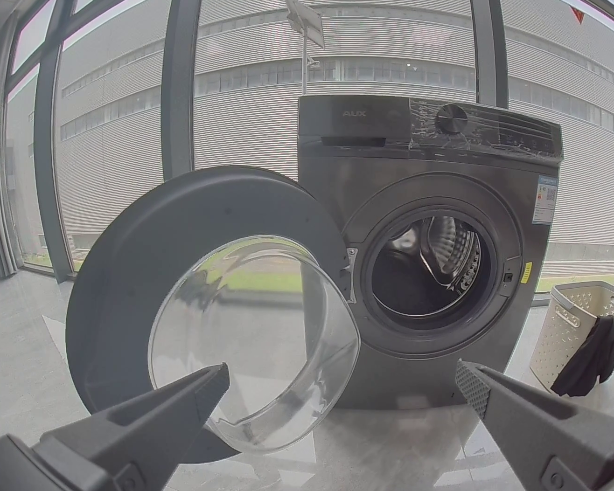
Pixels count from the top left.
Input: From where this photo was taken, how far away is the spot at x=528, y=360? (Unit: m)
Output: 0.683
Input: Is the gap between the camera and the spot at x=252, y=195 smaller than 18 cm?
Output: nope
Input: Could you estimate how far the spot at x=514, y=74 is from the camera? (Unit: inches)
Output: 28.6
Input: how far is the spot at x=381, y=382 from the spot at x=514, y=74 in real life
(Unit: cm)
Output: 141.6
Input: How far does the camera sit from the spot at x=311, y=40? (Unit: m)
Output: 0.904
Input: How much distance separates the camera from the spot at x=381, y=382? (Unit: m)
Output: 0.589
